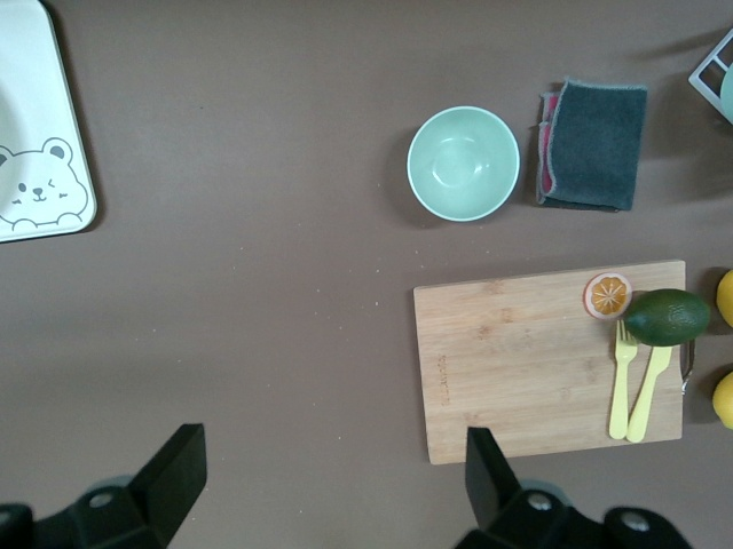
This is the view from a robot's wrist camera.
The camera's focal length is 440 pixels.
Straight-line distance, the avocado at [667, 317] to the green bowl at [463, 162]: 28.1 centimetres.
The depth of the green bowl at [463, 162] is 50.8 centimetres.
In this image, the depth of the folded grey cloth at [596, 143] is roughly 49.8 centimetres.
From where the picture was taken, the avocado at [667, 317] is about 48.0 centimetres away.
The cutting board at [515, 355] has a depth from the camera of 54.8 centimetres.
